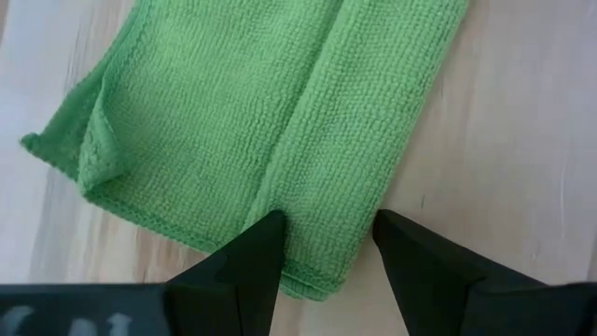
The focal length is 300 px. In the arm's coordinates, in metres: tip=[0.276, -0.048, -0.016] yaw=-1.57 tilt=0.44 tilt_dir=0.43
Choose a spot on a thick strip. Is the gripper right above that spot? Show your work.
Thick strip: pixel (354, 140)
Going straight down, the gripper lands at: (329, 223)
Error right in the image ~ 0.010 m
Error up in the image ~ 0.028 m
Image right, in the arm's axes = (cos(yaw), sin(yaw)) = (cos(-1.57), sin(-1.57)) = (0.001, -1.000)
Image up, in the arm's axes = (-sin(yaw), cos(yaw)) = (1.000, 0.001)
Move = error right * image right + error up * image up = 0.010 * (0.001, -1.000) + 0.028 * (1.000, 0.001) = (0.028, -0.010) m
Target = tip + move = (0.276, -0.048) + (0.028, -0.010) = (0.304, -0.058) m
Length of the move = sqrt(0.028**2 + (-0.010)**2) = 0.030 m
Lined up (within 0.02 m)? 0.030 >= 0.02, so no
